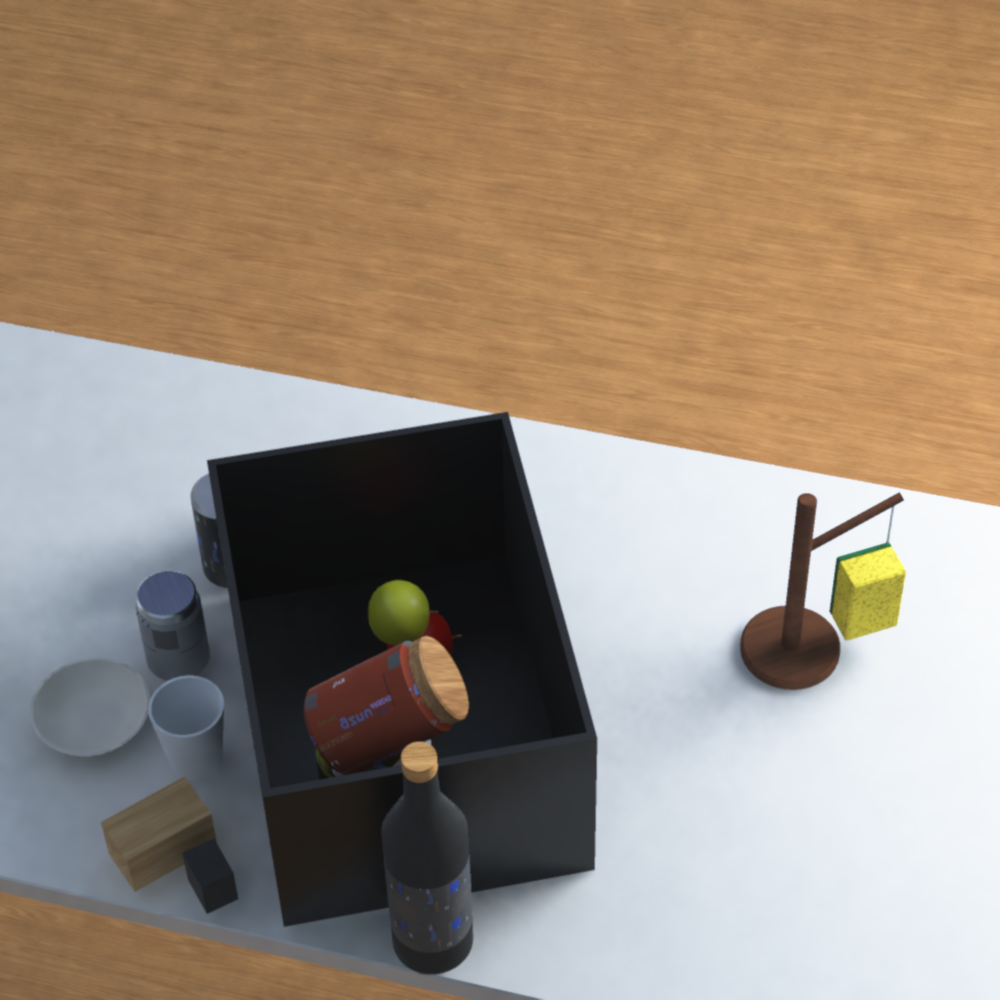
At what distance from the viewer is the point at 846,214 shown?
13.495ft

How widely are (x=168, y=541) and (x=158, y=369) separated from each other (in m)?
0.253

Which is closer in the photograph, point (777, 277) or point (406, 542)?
point (406, 542)

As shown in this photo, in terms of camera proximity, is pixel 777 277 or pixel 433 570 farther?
pixel 777 277

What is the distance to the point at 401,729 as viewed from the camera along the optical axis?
223.9cm

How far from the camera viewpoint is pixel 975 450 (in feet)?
12.393

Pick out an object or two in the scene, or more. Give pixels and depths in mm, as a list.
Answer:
- block (210, 876): 2340 mm
- jar (172, 625): 2474 mm

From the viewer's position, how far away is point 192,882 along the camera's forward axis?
2372mm

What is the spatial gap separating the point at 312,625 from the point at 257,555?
0.311 ft

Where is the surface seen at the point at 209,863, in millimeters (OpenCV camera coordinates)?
(-272, 341, 2349)

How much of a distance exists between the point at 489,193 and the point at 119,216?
61.3 centimetres

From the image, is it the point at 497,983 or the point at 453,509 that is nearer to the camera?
the point at 497,983

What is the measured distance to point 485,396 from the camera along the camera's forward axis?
3.867 meters

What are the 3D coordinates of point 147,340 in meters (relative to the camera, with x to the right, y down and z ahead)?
(-0.556, -0.252, 3.958)

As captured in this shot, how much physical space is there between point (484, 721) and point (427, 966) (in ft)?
0.943

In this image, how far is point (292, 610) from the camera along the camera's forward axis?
2597 mm

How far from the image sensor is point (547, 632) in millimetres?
2391

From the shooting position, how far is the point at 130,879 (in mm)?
2374
